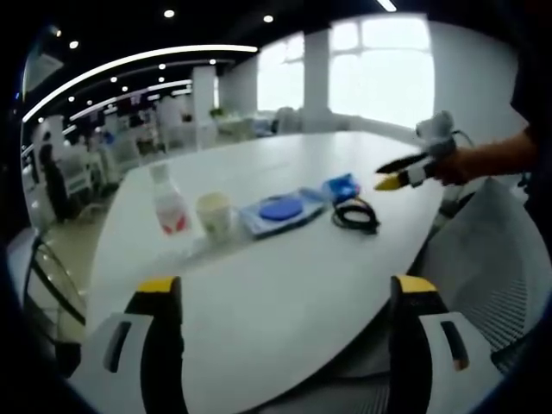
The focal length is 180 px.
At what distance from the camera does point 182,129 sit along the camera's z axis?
1942 mm

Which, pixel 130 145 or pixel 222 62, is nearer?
pixel 130 145

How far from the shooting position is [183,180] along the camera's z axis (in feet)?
2.023

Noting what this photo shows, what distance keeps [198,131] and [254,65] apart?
2821 mm

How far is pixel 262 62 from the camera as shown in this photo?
363.9cm

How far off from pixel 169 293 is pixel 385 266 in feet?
1.074

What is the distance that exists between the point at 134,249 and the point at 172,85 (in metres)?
6.297

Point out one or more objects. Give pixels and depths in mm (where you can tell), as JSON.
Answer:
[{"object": "wet wipes pack", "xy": [280, 210], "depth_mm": 423}, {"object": "blue packet", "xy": [342, 185], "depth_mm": 522}, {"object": "pale cup", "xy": [215, 214], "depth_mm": 300}, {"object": "mesh chair", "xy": [492, 259]}, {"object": "coiled black cable", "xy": [355, 214]}, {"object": "white table", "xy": [285, 293], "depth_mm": 246}]

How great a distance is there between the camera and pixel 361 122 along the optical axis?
2420mm

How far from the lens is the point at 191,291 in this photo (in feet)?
0.778

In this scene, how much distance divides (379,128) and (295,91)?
201.1 cm

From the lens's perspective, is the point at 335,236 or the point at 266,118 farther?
the point at 266,118

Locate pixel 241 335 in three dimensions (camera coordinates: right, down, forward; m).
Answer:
(-0.054, 0.169, 0.183)

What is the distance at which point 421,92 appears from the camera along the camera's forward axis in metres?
1.520

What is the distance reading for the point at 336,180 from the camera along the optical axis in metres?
0.510

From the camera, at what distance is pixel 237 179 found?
611 mm

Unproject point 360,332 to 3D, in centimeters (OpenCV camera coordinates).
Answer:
(10.2, 17.0, 18.0)

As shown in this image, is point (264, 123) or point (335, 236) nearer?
point (335, 236)
